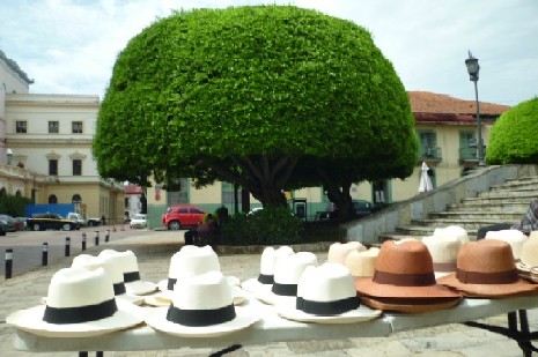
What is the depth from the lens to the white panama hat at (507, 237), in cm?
306.1
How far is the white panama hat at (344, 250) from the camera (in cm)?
293.6
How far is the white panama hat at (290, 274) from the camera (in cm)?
260.0
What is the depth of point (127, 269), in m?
2.996
